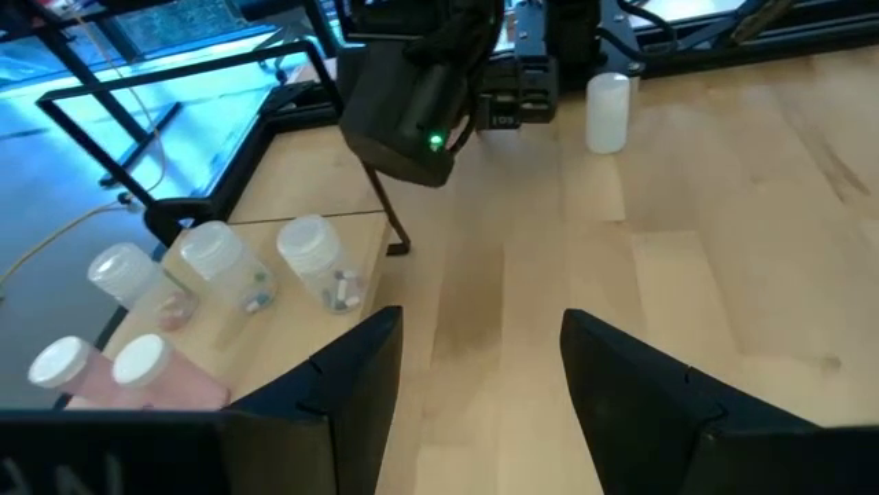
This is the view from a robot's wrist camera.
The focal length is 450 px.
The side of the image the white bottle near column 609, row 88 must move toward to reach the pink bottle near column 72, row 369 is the left.
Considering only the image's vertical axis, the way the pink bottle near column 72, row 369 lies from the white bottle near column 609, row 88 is down.
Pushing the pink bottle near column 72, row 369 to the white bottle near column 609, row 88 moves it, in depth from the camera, farther
